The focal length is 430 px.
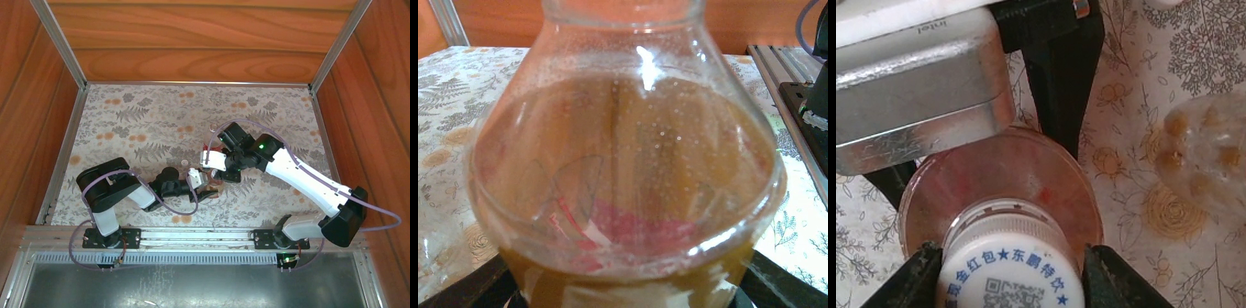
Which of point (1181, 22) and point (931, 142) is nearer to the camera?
point (931, 142)

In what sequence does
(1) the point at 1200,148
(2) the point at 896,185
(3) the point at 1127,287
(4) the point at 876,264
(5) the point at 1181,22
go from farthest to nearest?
(5) the point at 1181,22 → (4) the point at 876,264 → (1) the point at 1200,148 → (2) the point at 896,185 → (3) the point at 1127,287

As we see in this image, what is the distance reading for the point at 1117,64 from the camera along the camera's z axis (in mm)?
280

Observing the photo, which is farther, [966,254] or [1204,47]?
[1204,47]

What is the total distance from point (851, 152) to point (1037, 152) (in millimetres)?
64

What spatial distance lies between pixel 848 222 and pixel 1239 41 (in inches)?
11.05

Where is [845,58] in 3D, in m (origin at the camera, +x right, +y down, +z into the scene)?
(-0.035, -0.017, 0.073)

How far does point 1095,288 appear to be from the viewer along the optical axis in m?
0.085

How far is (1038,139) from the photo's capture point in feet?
0.439

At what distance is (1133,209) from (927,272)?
0.223m

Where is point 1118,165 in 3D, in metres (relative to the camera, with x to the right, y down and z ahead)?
(0.049, 0.007, 0.285)

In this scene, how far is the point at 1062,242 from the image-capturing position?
3.66 inches

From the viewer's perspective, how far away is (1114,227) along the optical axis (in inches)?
11.33

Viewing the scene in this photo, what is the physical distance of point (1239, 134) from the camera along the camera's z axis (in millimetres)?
191

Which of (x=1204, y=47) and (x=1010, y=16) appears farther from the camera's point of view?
(x=1204, y=47)

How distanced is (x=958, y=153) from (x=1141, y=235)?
0.193 m

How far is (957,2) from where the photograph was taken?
7.8 cm

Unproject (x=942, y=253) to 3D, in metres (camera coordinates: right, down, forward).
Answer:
(-0.022, 0.022, 0.094)

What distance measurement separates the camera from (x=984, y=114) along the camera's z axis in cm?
8.3

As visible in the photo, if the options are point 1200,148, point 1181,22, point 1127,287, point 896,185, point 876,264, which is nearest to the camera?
point 1127,287

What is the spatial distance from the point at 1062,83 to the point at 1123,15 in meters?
0.151

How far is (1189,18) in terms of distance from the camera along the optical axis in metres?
0.286

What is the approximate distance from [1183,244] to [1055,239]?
230mm
